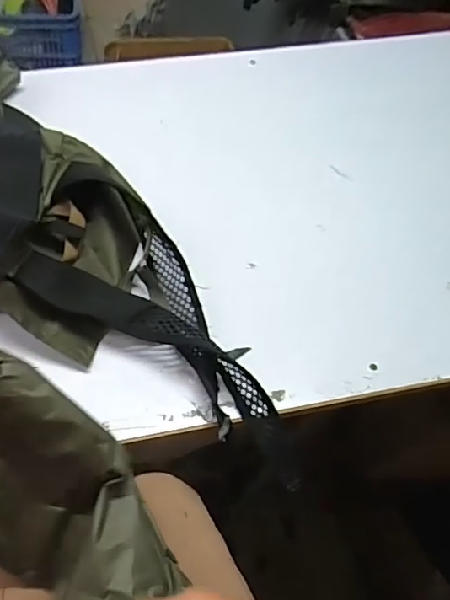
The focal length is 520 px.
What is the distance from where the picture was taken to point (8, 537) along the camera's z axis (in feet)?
1.364

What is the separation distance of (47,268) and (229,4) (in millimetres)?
1090

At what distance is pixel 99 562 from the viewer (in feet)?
1.271

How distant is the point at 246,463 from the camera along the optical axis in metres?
0.920

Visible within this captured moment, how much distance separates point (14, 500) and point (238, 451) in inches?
21.74

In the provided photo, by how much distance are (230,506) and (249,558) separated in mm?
117

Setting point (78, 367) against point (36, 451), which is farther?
point (78, 367)

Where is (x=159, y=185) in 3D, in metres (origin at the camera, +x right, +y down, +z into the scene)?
(-0.106, -0.153, 0.828)

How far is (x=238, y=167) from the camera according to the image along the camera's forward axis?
824 mm

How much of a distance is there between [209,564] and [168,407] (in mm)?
172

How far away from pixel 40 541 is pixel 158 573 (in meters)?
0.118

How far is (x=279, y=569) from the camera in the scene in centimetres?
92.5

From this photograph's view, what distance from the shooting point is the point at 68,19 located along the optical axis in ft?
5.924

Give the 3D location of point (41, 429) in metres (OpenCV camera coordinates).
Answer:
(-0.154, 0.108, 0.402)

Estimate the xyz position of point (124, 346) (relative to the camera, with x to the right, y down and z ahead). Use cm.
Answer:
(-11.7, 5.7, 58.2)

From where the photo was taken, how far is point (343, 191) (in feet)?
2.636

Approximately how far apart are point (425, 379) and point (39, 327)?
1.441ft

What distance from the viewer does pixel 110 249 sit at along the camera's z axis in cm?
64.5

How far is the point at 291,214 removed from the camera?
2.620 ft
